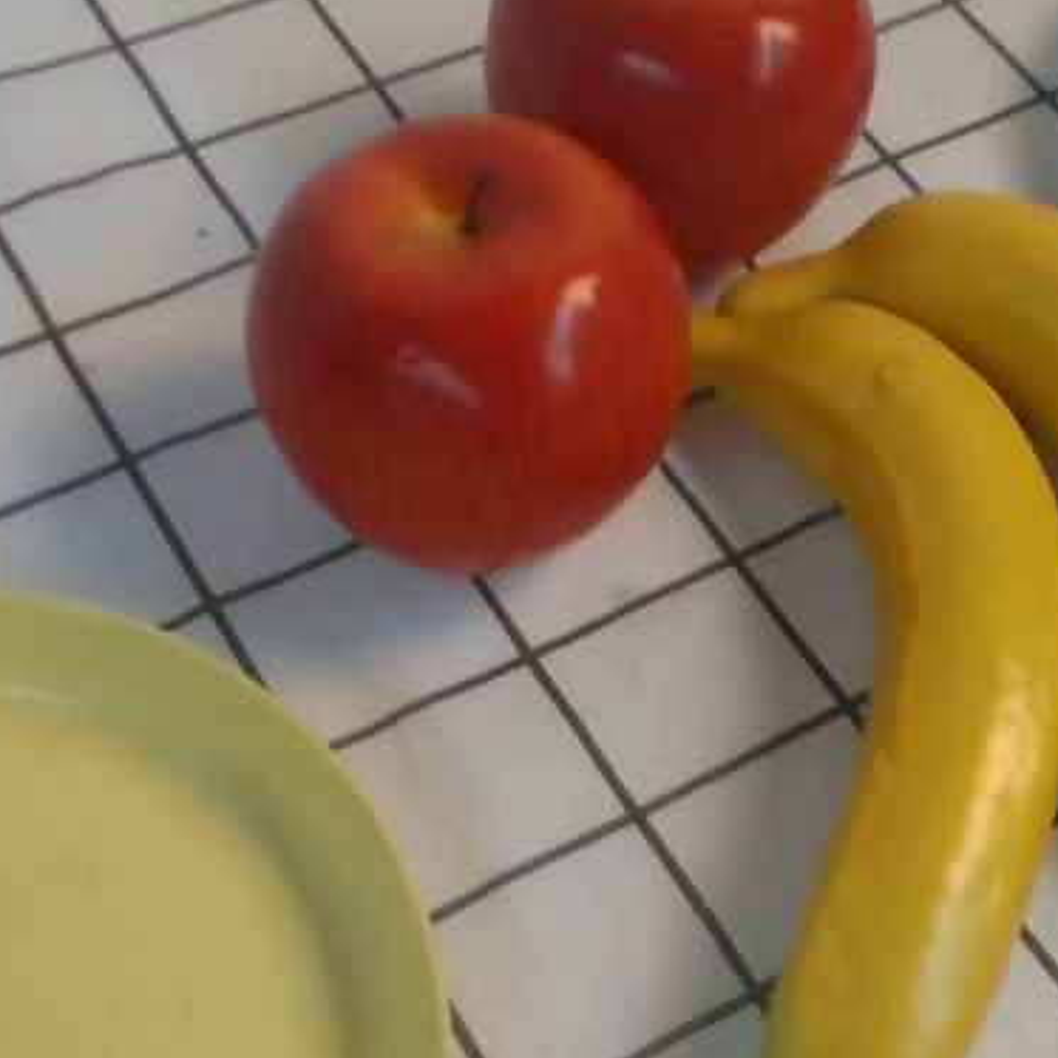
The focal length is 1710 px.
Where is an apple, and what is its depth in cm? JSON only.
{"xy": [466, 324], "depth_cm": 28.0}
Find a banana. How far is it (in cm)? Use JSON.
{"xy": [894, 968], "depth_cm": 26.0}
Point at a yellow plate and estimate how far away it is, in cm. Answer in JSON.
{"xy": [95, 1011], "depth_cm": 28.9}
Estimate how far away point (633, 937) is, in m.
0.30
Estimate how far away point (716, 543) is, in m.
0.34
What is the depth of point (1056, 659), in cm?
28.7
